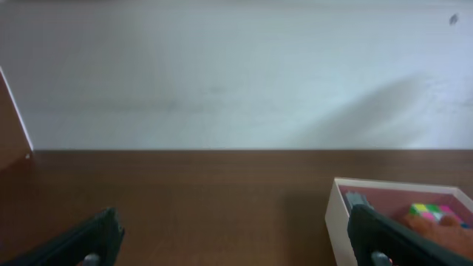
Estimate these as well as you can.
Is the fingertip distance to the multicoloured puzzle cube at (432,211) shorter than 100 cm? Write 1 for yes and 0 for no. Answer: 1
